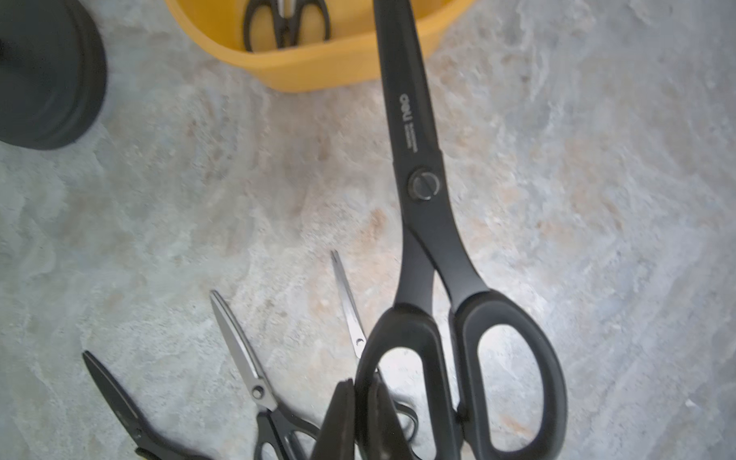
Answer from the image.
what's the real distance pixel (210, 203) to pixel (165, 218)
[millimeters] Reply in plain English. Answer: Roughly 37 mm in a straight line.
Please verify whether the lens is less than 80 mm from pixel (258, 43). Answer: no
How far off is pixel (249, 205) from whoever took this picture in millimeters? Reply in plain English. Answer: Its depth is about 199 mm.
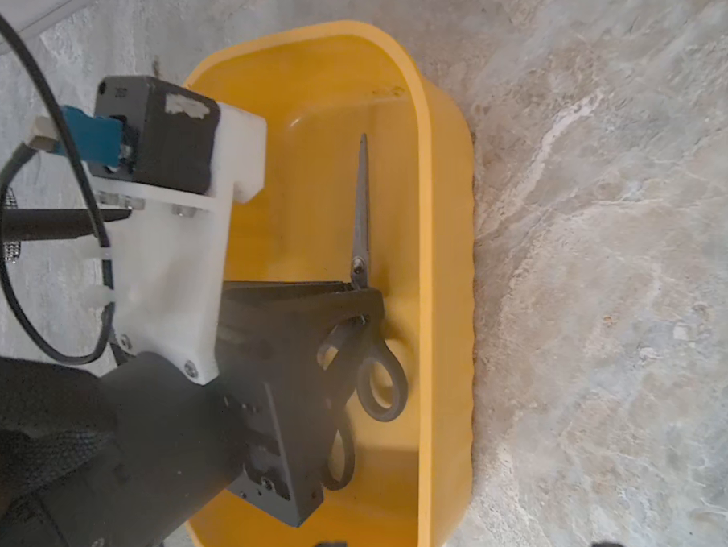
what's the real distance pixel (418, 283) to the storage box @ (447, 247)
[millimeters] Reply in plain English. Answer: Roughly 63 mm in a straight line.
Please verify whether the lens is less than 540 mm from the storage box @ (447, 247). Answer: yes
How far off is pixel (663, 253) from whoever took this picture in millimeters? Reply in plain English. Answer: Its depth is about 215 mm.
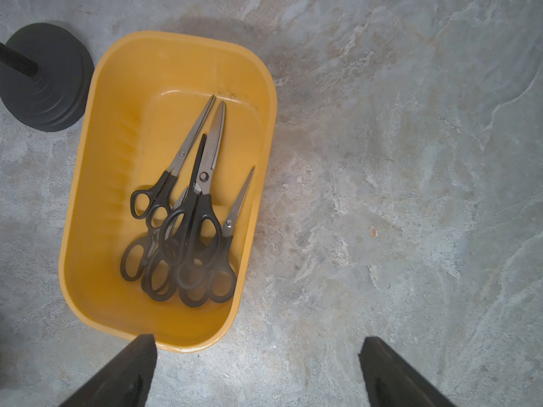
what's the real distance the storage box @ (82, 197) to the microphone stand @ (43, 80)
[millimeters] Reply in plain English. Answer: Roughly 158 mm in a straight line.
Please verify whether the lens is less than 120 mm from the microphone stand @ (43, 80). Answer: no
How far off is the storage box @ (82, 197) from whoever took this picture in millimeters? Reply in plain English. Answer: Its depth is about 204 mm.
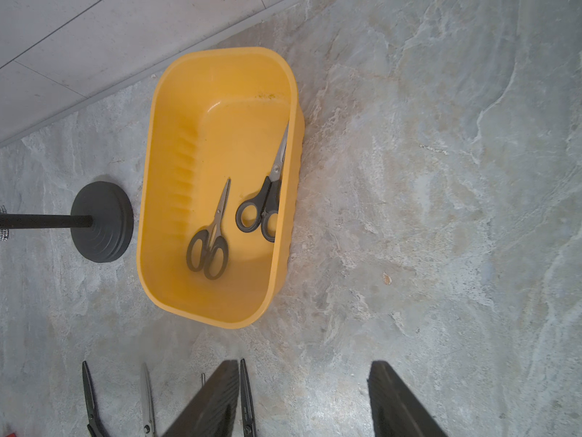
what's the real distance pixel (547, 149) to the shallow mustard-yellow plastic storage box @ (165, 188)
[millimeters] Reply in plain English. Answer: Roughly 387 mm in a straight line.
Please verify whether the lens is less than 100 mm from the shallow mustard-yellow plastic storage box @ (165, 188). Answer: no
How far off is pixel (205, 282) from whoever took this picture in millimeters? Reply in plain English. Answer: Its depth is about 319 mm.
